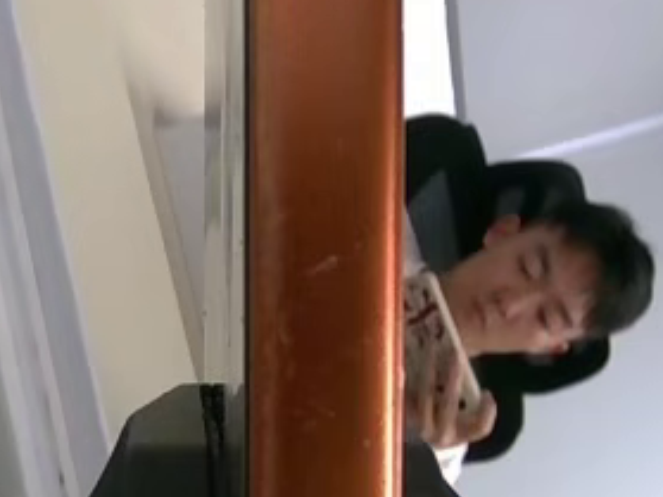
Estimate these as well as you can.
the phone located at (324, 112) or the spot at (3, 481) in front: The phone located at (324, 112).
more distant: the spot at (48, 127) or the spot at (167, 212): The spot at (167, 212).
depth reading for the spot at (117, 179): 28.1 cm.
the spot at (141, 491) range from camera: 7.0 cm.
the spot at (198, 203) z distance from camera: 34.1 cm.
